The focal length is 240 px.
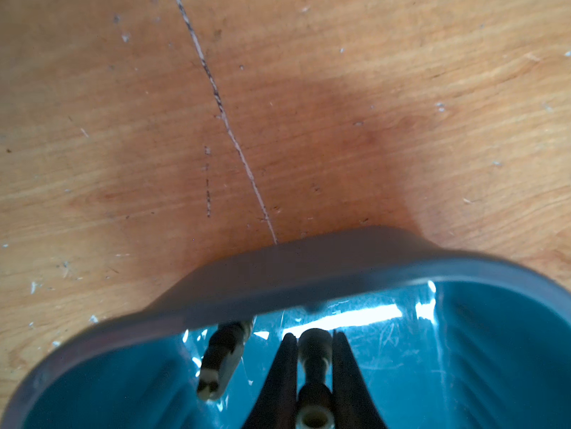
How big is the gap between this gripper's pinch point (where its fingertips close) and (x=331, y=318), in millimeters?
29

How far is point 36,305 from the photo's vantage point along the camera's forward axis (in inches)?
5.49

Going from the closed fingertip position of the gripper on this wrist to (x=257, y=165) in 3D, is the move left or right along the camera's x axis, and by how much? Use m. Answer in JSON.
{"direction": "left", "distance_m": 0.023}

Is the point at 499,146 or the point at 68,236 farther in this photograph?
the point at 68,236

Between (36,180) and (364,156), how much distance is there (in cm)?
15.1

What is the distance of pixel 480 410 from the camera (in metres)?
0.109

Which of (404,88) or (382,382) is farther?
(382,382)

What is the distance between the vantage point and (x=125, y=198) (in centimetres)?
12.1

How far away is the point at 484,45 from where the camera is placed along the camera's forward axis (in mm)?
89

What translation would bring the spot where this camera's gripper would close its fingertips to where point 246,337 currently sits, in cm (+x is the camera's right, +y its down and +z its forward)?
(-2.9, 0.8, 2.4)

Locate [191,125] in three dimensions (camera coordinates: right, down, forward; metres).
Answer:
(-0.041, -0.037, 0.109)

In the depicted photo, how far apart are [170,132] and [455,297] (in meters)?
0.148

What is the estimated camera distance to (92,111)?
0.113 m

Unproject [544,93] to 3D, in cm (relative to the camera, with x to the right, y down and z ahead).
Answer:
(11.1, -4.9, 9.0)

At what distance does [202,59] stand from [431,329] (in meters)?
0.161

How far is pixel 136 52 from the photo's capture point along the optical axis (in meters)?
0.105

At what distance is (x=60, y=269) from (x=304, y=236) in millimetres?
123

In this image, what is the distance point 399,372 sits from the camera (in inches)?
4.94

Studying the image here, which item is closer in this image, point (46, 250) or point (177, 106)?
point (177, 106)

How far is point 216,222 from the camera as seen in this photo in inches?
4.67

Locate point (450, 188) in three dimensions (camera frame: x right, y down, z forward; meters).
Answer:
(0.076, -0.011, 0.103)

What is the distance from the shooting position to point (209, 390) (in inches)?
3.66

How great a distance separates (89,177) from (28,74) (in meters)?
0.044

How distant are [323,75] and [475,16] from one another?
65mm

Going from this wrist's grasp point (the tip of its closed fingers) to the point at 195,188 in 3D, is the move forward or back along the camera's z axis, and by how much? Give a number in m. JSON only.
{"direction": "forward", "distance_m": 0.020}
